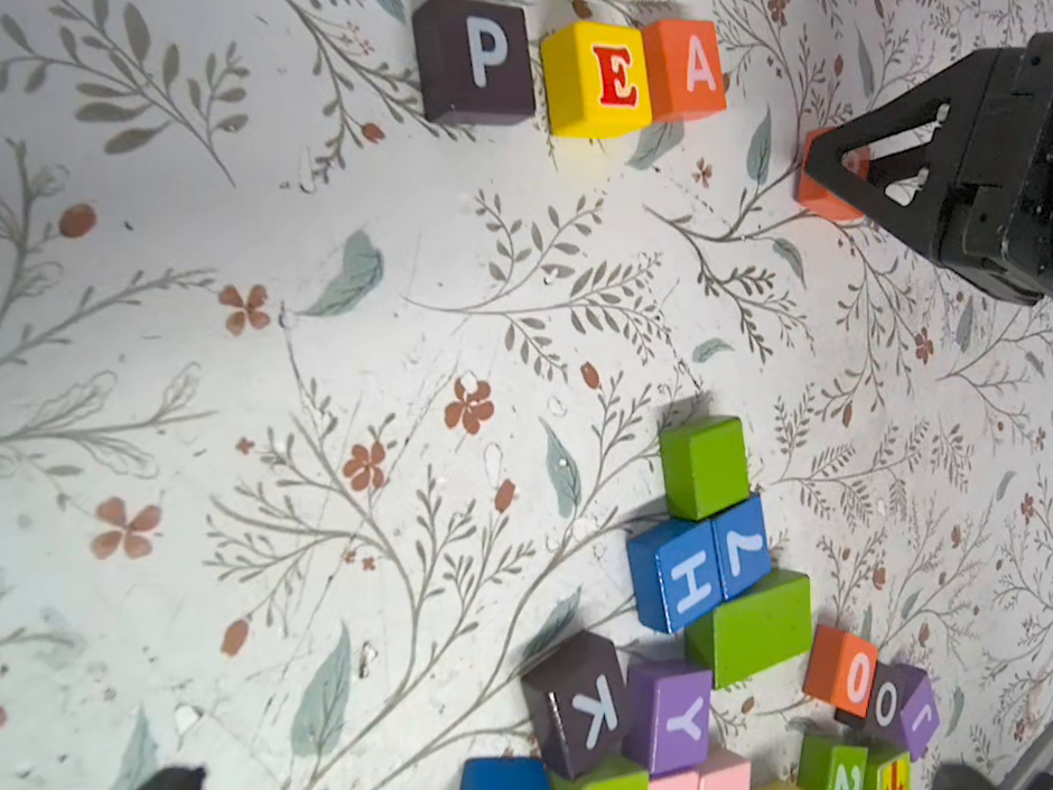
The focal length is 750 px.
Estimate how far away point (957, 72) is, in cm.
27.1
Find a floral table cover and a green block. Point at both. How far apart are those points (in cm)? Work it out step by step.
Floral table cover: pixel (118, 392), depth ≈ 17.3 cm
Green block: pixel (700, 448), depth ≈ 27.3 cm
Gap across the image ≈ 14.8 cm
Depth gap = 27.3 - 17.3 = 10.0 cm
Distance = sqrt(gap across the image^2 + depth gap^2) = sqrt(14.8^2 + 10.0^2) = 17.9 cm
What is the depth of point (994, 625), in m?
0.451
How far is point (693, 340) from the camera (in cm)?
29.2
